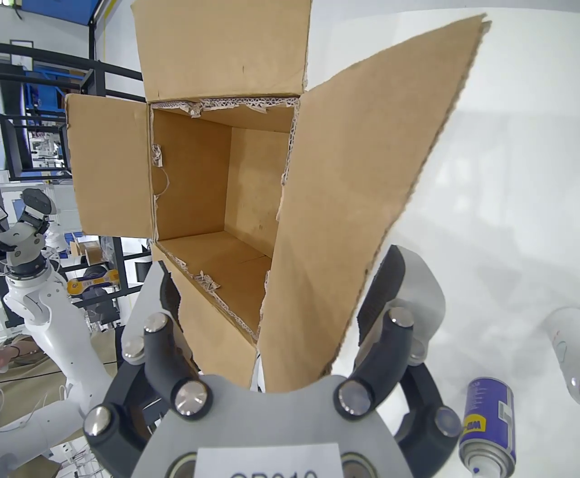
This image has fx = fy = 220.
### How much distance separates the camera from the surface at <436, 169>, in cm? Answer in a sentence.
The surface at <436, 169> appears at a camera distance of 22.8cm.

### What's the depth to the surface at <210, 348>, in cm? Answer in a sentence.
The distance between the lens and the surface at <210, 348> is 29.6cm.

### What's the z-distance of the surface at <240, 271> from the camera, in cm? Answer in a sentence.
In this image, the depth of the surface at <240, 271> is roughly 35.9cm.

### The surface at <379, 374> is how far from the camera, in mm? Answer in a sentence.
The surface at <379, 374> has a depth from the camera of 63mm.

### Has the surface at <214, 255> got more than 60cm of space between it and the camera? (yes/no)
no

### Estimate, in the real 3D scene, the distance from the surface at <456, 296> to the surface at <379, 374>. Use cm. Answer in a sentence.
The actual distance between the surface at <456, 296> and the surface at <379, 374> is close to 23.7cm.

